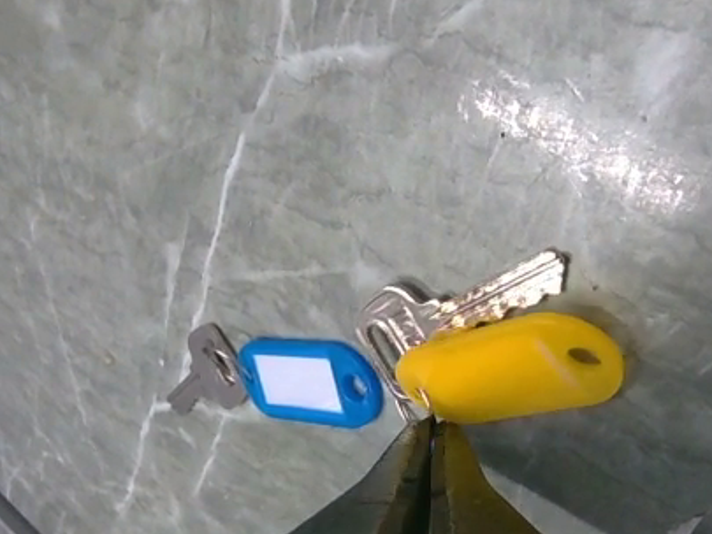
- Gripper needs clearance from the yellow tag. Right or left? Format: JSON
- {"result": "left"}
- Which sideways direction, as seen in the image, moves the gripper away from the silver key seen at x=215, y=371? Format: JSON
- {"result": "right"}
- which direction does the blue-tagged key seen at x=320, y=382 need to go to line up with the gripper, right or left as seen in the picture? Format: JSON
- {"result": "right"}
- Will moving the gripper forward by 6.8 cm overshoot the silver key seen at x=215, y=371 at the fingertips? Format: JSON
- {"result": true}
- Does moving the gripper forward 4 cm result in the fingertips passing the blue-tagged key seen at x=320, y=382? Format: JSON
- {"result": true}
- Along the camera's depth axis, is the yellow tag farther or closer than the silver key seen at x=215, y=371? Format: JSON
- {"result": "closer"}
